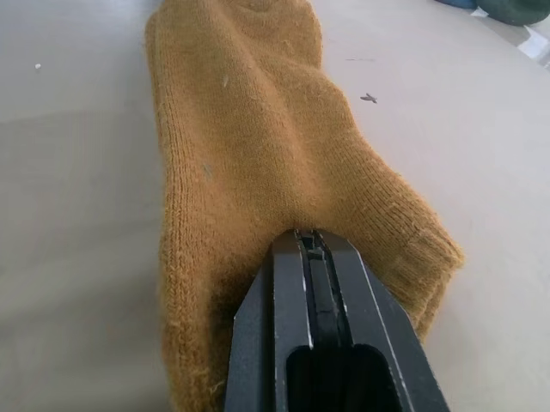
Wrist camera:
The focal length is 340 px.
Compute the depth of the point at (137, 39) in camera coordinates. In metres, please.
0.158 metres
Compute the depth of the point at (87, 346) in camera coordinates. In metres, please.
0.078 metres
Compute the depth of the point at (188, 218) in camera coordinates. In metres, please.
0.085 metres
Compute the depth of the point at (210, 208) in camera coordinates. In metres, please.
0.092 metres
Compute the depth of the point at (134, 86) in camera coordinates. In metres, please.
0.135 metres
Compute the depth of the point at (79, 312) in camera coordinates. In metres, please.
0.082 metres
